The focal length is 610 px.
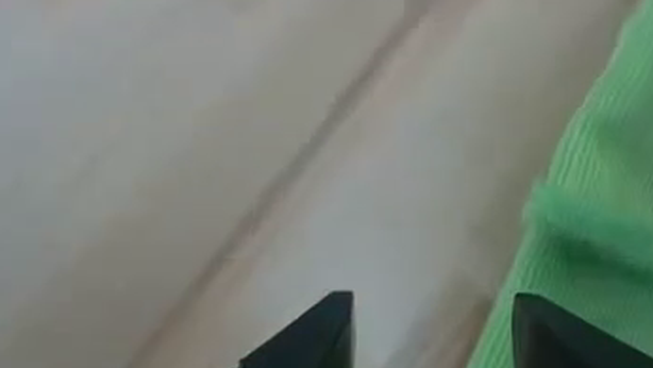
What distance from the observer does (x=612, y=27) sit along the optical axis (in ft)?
0.723

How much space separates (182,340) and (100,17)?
96 mm

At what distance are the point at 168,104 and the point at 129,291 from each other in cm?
5.4

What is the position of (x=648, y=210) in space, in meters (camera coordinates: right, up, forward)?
(0.108, -0.009, 0.196)

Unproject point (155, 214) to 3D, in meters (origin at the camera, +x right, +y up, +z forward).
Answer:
(-0.047, -0.009, 0.174)

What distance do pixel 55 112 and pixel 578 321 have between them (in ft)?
0.488

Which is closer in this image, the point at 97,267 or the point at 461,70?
the point at 97,267

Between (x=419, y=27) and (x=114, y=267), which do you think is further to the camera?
(x=419, y=27)

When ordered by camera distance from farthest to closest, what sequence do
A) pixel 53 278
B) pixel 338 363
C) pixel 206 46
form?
pixel 206 46
pixel 53 278
pixel 338 363

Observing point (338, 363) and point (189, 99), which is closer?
point (338, 363)

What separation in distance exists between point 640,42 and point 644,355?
6.57 inches

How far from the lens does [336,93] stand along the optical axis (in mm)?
193

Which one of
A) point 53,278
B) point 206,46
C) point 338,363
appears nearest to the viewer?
point 338,363

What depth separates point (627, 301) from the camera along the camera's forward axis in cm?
19.0

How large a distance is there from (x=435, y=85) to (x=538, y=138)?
4.0 centimetres

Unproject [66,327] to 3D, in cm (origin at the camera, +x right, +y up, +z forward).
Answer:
(-6.7, -3.7, 16.3)

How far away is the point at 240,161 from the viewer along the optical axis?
18.2cm

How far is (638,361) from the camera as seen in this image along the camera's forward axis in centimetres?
7.3

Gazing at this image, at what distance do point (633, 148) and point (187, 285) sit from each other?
152 millimetres

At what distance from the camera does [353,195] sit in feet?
0.607

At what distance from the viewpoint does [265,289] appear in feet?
0.569

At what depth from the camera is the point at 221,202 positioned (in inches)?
7.00

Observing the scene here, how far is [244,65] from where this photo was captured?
7.47 inches
